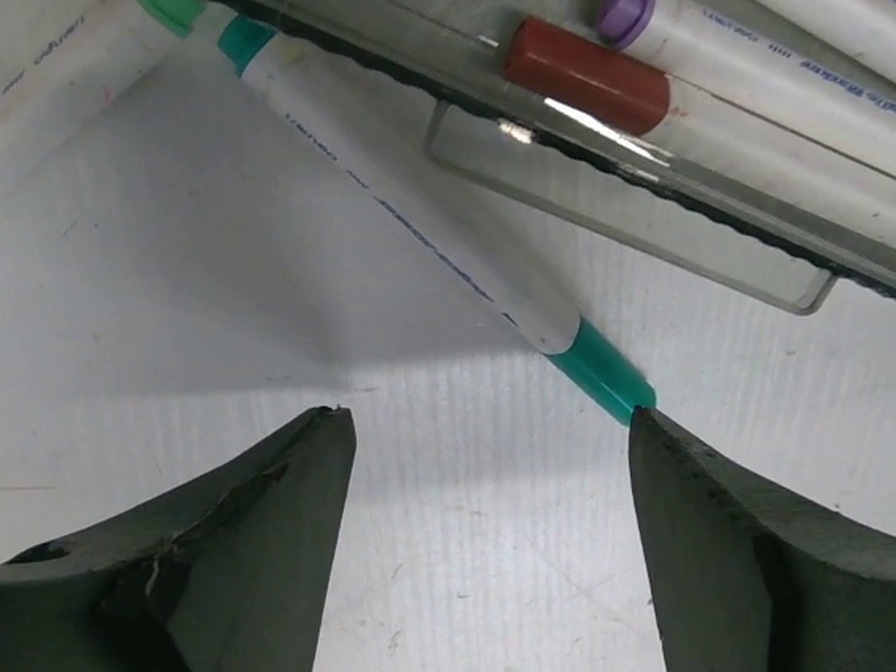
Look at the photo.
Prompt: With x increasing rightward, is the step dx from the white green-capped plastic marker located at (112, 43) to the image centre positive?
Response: yes

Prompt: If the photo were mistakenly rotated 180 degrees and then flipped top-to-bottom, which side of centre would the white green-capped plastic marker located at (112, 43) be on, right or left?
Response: right

